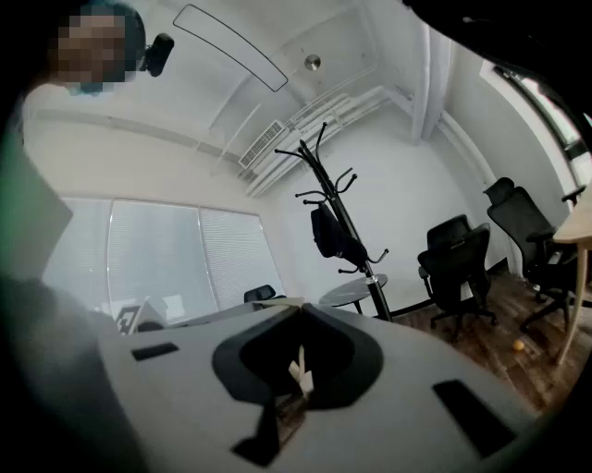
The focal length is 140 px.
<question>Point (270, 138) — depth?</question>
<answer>177 centimetres.</answer>
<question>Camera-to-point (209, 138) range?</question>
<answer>188 centimetres.</answer>
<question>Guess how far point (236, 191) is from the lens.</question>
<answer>242 centimetres.</answer>
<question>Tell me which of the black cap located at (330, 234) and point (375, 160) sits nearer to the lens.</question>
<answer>The black cap located at (330, 234).</answer>
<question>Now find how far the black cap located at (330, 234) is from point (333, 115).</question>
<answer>205 centimetres.</answer>
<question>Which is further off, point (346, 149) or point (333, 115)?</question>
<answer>Point (346, 149).</answer>
